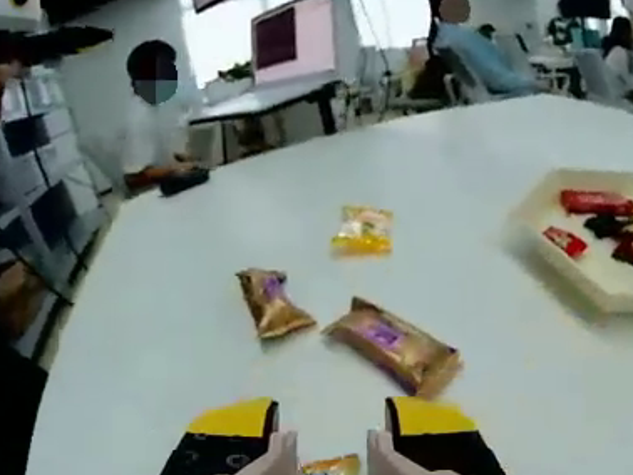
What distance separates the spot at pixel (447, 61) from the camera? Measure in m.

1.73

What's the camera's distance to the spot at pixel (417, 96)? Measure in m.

2.40

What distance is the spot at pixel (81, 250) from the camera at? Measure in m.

2.30

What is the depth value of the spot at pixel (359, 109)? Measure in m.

4.06

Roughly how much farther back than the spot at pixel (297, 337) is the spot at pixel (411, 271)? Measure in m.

0.04

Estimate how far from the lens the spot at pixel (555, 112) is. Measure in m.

0.64

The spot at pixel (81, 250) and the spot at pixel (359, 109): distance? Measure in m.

3.35

